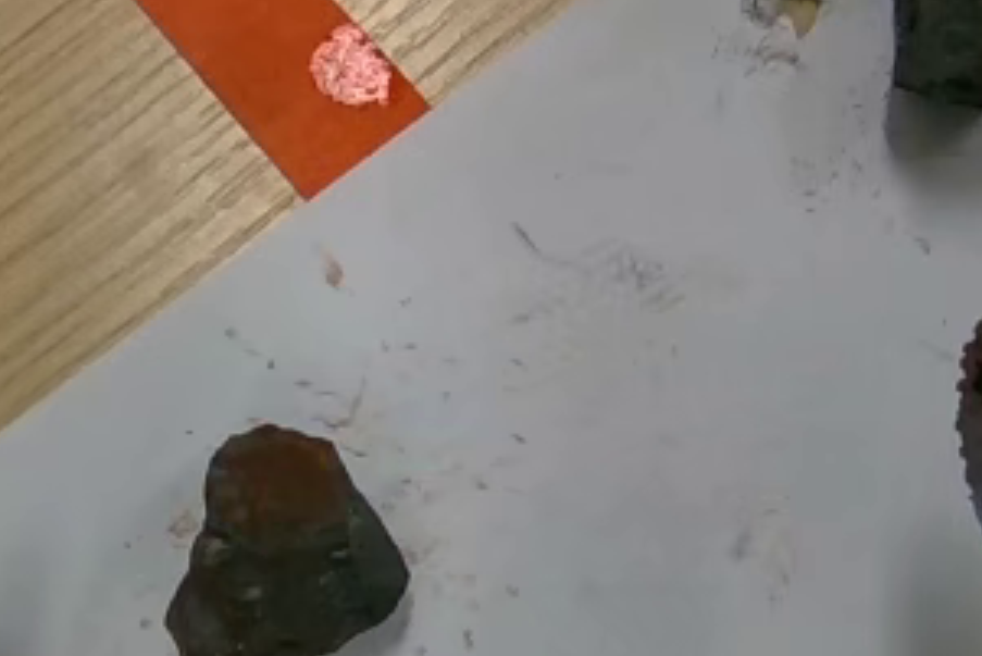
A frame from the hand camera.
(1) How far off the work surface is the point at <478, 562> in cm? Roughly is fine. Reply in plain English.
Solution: Its height is 0 cm.
